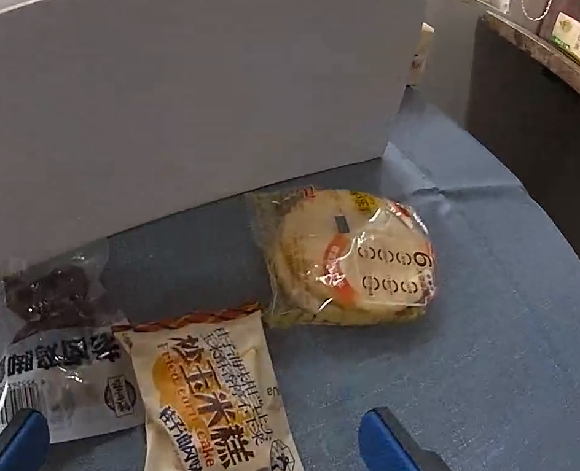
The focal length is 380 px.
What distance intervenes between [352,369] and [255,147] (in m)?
0.12

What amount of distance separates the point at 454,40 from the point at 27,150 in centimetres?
63.4

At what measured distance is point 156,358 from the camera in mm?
114

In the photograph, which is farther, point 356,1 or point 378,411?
point 356,1

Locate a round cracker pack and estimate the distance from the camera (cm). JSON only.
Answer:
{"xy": [348, 257], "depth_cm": 16.2}

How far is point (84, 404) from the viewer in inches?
4.21

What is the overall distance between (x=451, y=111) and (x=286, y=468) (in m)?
0.69

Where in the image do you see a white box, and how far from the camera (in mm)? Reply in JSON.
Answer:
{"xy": [114, 121], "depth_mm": 133}

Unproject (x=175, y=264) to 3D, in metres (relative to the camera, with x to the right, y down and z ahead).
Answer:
(-0.052, 0.013, 0.167)

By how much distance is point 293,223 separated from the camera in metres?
0.18

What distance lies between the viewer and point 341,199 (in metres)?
0.19

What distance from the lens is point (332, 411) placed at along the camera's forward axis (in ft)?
0.44

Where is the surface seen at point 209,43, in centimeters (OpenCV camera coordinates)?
(-2.7, -7.8, 13.5)

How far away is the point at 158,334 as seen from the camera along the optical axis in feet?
0.39

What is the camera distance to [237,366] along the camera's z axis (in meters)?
0.12

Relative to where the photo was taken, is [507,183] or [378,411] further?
[507,183]

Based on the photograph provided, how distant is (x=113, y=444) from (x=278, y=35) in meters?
0.18

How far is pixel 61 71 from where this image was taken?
106 mm

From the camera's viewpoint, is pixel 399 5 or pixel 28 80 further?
pixel 399 5
